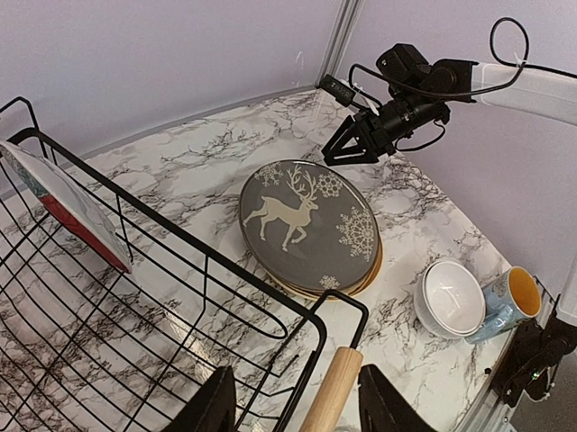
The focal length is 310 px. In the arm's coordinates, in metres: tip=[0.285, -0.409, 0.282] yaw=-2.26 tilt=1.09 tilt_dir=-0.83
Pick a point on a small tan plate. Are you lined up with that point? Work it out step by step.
Small tan plate: at (374, 268)
Going straight down, the gripper lands at: (239, 408)
Offset right in the image ≈ 0.174 m
Offset up in the image ≈ 0.188 m
Image right, in the arm's axes = (cos(yaw), sin(yaw)) = (cos(-2.26), sin(-2.26)) = (-0.636, -0.772)
Image up, in the arm's axes = (-sin(yaw), cos(yaw)) = (0.772, -0.636)
Move = offset right × image right + offset up × image up = 0.174 × (-0.636, -0.772) + 0.188 × (0.772, -0.636) = (0.034, -0.254) m
Goal = tip + move = (0.285, -0.409) + (0.034, -0.254) = (0.319, -0.663) m
Distance to move = √(0.034² + (-0.254)²) = 0.256 m
Lined up (within 0.02 m)? 0.256 ≥ 0.02, so no
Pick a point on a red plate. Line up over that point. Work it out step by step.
Red plate: at (68, 211)
Going straight down, the gripper lands at: (239, 408)
Offset right in the image ≈ -0.166 m
Offset up in the image ≈ 0.115 m
Image right, in the arm's axes = (cos(yaw), sin(yaw)) = (cos(-2.26), sin(-2.26)) = (-0.636, -0.772)
Image up, in the arm's axes = (-sin(yaw), cos(yaw)) = (0.772, -0.636)
Move = offset right × image right + offset up × image up = -0.166 × (-0.636, -0.772) + 0.115 × (0.772, -0.636) = (0.194, 0.055) m
Goal = tip + move = (0.285, -0.409) + (0.194, 0.055) = (0.479, -0.354) m
Distance to move = √(0.194² + 0.055²) = 0.202 m
Lined up before the move (within 0.02 m)? 0.202 ≥ 0.02, so no
